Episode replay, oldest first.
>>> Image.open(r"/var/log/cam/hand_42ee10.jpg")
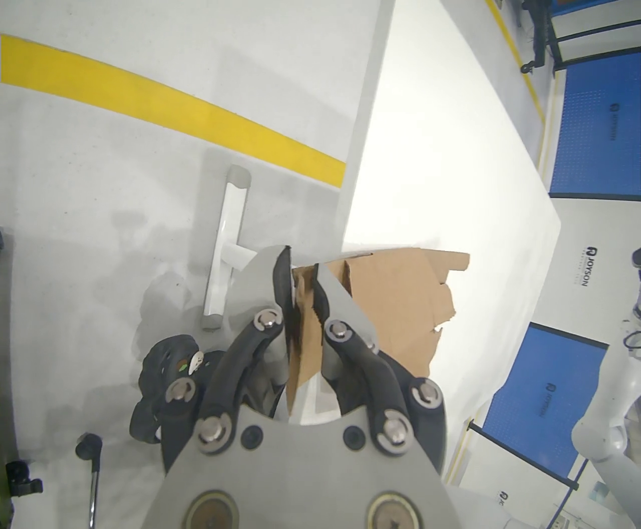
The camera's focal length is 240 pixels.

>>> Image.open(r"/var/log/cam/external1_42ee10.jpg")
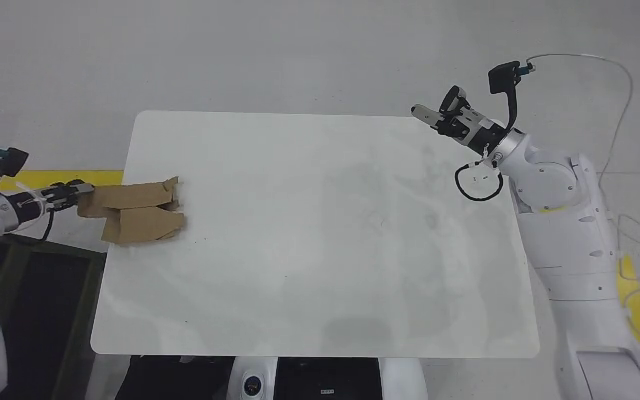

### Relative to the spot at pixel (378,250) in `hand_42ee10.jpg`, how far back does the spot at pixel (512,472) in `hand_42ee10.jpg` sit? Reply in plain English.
The difference in camera distance, the spot at pixel (512,472) in `hand_42ee10.jpg` minus the spot at pixel (378,250) in `hand_42ee10.jpg`, is 227.1cm.

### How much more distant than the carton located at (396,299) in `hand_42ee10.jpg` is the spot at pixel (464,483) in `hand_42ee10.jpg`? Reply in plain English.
The range offset of the spot at pixel (464,483) in `hand_42ee10.jpg` beyond the carton located at (396,299) in `hand_42ee10.jpg` is 258.2cm.

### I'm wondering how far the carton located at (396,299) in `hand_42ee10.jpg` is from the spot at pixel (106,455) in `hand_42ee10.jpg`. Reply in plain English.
The distance of the spot at pixel (106,455) in `hand_42ee10.jpg` from the carton located at (396,299) in `hand_42ee10.jpg` is about 94.5cm.

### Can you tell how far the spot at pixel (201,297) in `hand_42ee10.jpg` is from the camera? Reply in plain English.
The spot at pixel (201,297) in `hand_42ee10.jpg` appears at a camera distance of 71.9cm.

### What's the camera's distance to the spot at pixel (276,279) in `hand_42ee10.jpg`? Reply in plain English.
The spot at pixel (276,279) in `hand_42ee10.jpg` has a depth from the camera of 11.3cm.

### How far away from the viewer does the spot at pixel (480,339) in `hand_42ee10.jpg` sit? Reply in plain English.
The camera's distance to the spot at pixel (480,339) in `hand_42ee10.jpg` comes out to 46.8cm.

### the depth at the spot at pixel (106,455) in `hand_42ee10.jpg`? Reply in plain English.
Looking through the camera, the spot at pixel (106,455) in `hand_42ee10.jpg` is about 63.9cm away.

